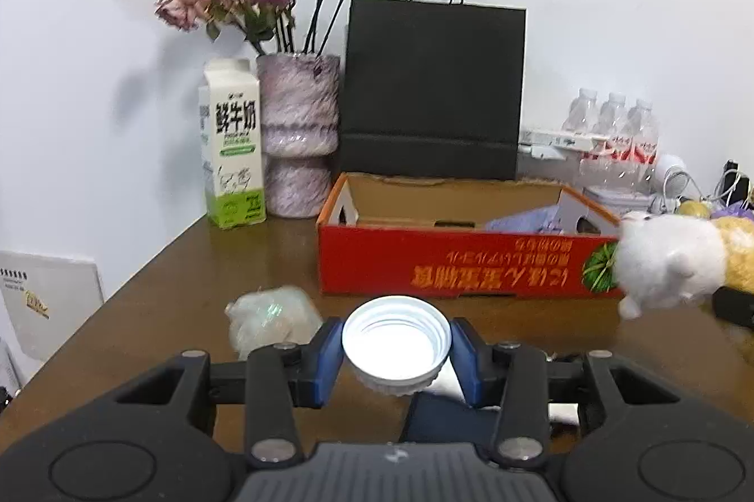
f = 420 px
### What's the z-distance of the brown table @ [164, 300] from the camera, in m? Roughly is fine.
0.35m

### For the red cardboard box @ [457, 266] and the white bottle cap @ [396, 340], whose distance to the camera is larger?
The red cardboard box

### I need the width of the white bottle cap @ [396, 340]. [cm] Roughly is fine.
3cm

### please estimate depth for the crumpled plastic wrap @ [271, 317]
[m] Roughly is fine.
0.25m

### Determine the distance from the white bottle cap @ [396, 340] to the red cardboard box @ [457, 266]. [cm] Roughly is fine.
25cm

